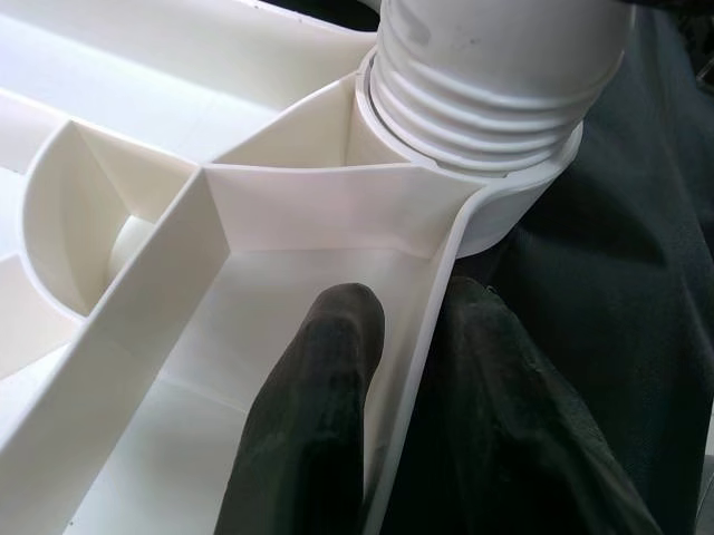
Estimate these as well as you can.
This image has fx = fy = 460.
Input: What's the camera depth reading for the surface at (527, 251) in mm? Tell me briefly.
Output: 140 millimeters or so.
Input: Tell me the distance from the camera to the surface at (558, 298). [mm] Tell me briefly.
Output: Roughly 131 millimeters.
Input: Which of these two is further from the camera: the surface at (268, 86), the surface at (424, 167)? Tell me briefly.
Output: Looks like the surface at (268, 86).
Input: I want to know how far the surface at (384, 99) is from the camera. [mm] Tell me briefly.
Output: Looks like 103 millimeters.
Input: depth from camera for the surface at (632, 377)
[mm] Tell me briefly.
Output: Depth: 120 millimeters.
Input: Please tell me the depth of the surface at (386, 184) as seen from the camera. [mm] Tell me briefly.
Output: Somewhere near 108 millimeters.
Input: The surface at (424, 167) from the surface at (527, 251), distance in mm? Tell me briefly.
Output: Just about 56 millimeters.
